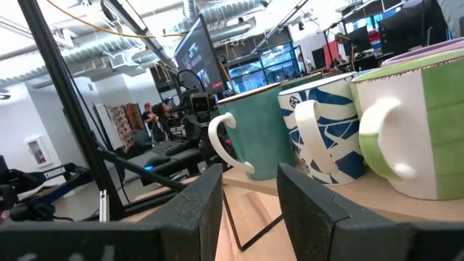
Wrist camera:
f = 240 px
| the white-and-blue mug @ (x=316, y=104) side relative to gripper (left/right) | right |
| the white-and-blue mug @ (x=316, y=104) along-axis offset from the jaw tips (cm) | 11.8 |
